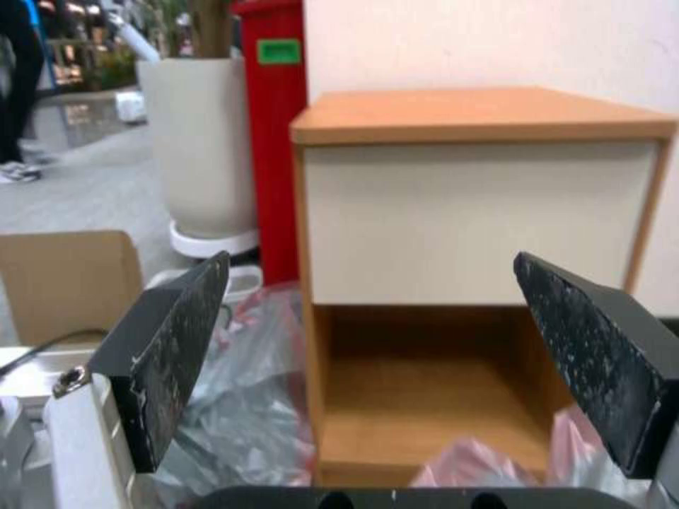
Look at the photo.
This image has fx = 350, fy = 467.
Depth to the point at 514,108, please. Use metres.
Looks like 0.414m.

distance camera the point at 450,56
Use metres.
Roughly 0.640m.

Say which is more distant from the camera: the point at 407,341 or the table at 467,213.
The point at 407,341, by depth.

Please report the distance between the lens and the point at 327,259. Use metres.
0.405m from the camera.

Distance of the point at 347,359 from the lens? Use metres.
It's 0.667m away.

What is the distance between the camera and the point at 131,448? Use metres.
About 0.077m from the camera.

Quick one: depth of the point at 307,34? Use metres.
I'd estimate 0.649m.

